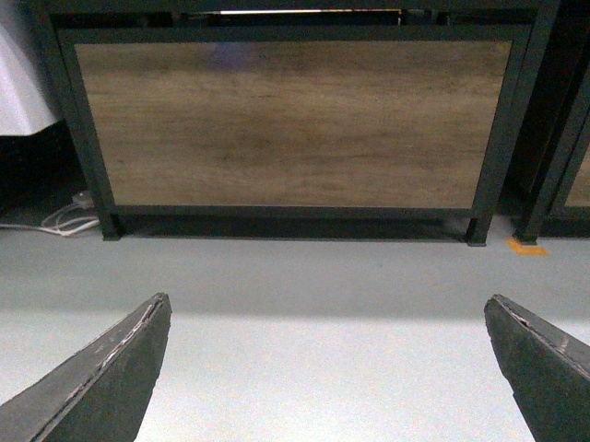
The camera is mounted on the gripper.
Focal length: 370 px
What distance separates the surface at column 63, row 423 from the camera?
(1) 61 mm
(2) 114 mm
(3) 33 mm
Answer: 1
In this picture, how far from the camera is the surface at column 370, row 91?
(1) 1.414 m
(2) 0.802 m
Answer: 2
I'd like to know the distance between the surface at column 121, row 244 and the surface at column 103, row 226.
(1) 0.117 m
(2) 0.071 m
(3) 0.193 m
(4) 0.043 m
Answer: 2
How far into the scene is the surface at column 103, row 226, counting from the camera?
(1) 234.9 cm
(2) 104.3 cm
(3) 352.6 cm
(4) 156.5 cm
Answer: 2
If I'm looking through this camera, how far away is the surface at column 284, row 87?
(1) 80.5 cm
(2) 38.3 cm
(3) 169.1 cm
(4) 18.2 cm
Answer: 1
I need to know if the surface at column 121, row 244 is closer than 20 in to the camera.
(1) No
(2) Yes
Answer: 1
